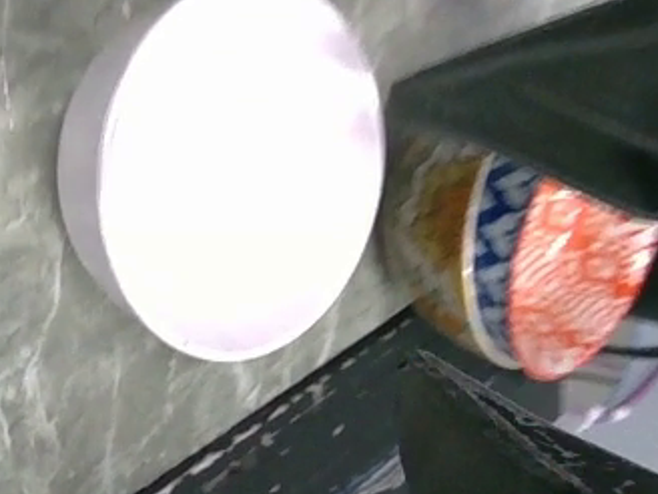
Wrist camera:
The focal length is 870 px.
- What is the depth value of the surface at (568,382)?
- around 53.0 cm
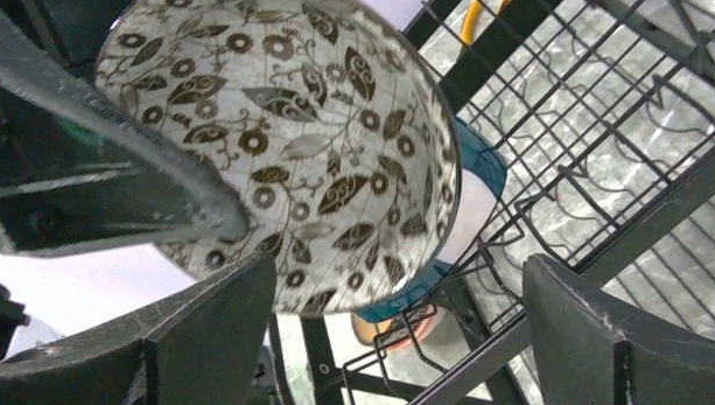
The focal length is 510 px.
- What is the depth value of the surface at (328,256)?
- around 19.9 cm
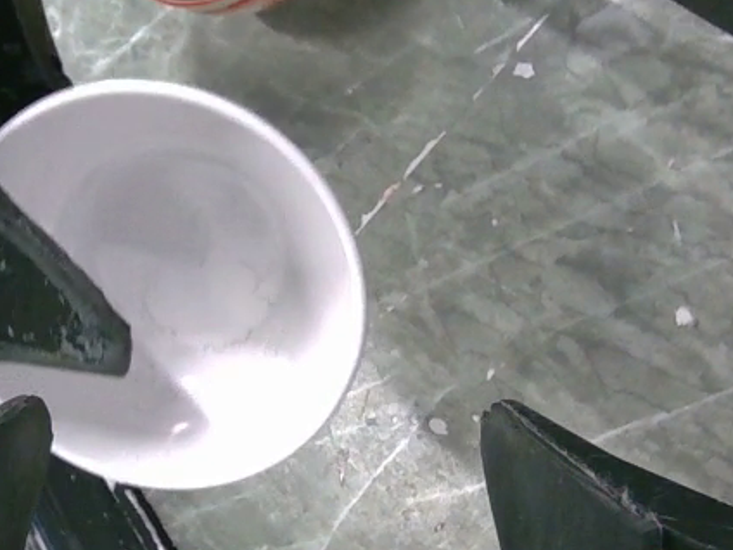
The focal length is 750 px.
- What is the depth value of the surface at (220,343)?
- around 20.6 cm
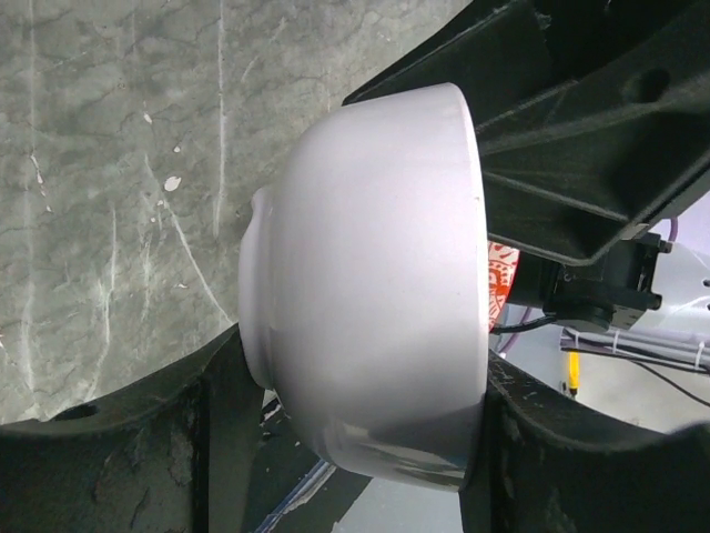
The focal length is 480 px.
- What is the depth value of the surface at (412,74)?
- around 14.7 cm
